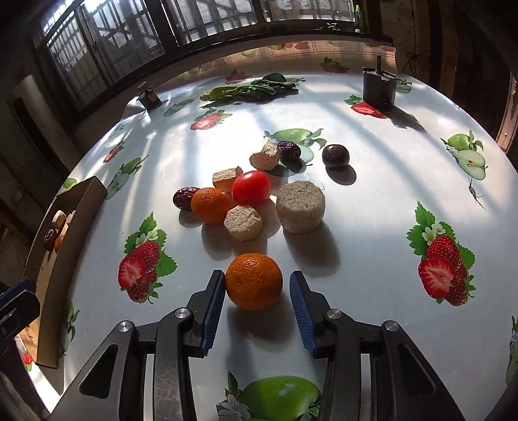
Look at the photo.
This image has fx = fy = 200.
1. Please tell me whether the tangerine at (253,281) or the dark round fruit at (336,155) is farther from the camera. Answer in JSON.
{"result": "dark round fruit"}
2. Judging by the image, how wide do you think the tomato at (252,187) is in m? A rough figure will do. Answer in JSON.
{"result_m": 0.03}
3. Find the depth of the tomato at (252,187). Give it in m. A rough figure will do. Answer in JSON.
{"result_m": 0.15}
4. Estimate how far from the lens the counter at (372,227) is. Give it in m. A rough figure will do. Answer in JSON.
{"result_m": 0.13}
